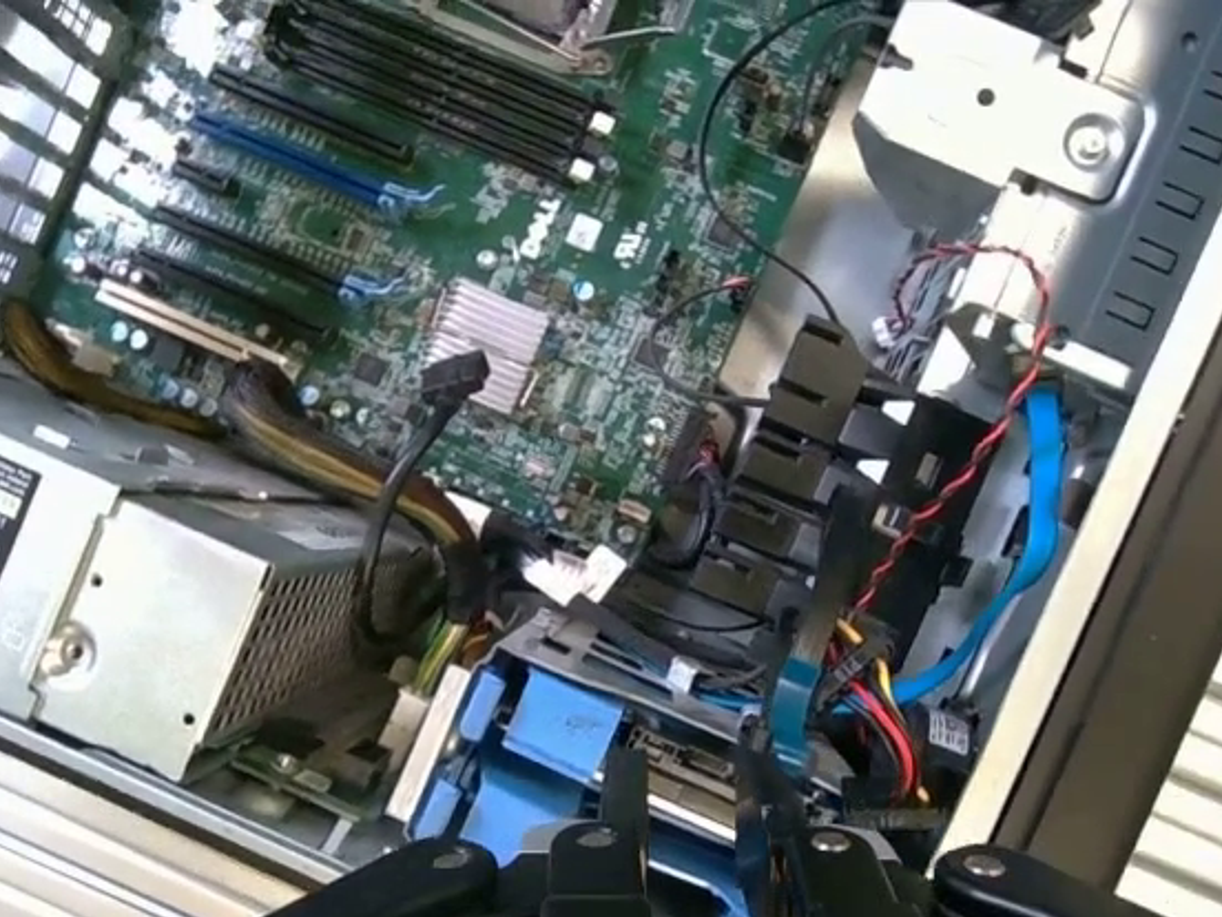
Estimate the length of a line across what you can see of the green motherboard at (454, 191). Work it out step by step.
True size ≈ 26.8 cm
Edge pixels: (129, 81), (718, 281)
Size in pixels = √((718 - 129)² + (281 - 81)²) = 622 px
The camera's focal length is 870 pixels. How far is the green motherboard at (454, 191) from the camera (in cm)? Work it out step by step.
Depth = focal length × true size / size in pixels = 870 × 26.8 / 622 = 37.5 cm
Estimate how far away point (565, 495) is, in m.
0.368
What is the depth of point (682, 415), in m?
0.366
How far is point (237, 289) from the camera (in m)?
0.363
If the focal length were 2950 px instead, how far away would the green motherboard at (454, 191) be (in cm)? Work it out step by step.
Depth = focal length × true size / size in pixels = 2950 × 26.8 / 622 = 127.1 cm
